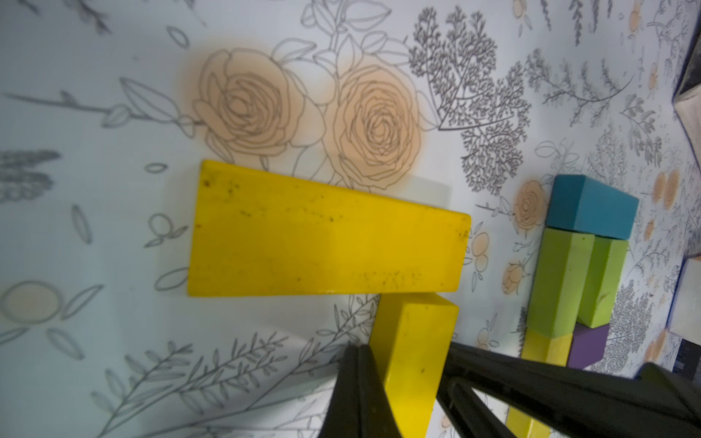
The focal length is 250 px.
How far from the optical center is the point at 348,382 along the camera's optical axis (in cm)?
7.6

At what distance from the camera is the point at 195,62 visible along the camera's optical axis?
0.061m

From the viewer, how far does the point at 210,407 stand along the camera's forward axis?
75mm

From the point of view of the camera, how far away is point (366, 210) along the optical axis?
74mm

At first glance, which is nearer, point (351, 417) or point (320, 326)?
point (351, 417)

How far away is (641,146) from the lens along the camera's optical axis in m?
0.200

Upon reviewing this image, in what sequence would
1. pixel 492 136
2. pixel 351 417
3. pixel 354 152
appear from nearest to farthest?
pixel 351 417, pixel 354 152, pixel 492 136

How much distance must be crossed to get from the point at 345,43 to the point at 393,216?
0.174 feet

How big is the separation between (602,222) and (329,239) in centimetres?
18.1

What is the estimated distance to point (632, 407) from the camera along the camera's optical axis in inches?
3.02

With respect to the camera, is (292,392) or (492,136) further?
(492,136)

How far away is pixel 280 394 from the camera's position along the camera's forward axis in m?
0.085

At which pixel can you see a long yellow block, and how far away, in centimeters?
[326, 235], 6.9 centimeters

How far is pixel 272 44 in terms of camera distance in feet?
0.223

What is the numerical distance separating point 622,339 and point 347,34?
375 millimetres

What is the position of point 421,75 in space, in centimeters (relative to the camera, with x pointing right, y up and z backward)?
(2.5, 5.0, -9.2)

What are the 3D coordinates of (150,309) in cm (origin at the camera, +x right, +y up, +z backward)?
(-5.3, -2.2, -6.4)

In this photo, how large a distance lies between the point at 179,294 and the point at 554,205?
7.28 inches

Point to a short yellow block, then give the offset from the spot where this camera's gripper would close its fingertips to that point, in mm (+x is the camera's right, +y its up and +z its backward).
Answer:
[409,352], offset (20, 4, 4)
